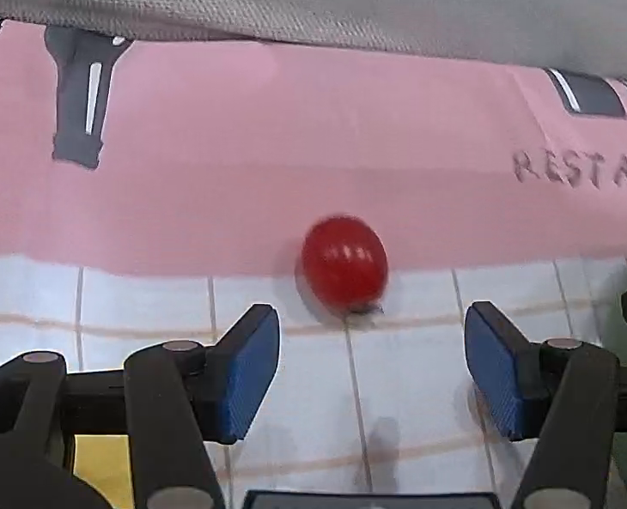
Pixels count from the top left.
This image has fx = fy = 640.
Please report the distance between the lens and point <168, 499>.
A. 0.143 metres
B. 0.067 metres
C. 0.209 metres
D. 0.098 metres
B.
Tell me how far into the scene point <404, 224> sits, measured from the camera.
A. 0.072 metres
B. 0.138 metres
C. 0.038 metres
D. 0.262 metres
D.
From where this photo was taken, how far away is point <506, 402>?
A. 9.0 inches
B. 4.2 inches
B.
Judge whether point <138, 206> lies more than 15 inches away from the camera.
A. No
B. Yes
A.
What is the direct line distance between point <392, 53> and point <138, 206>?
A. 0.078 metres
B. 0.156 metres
B.
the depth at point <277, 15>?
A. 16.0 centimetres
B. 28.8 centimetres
B.
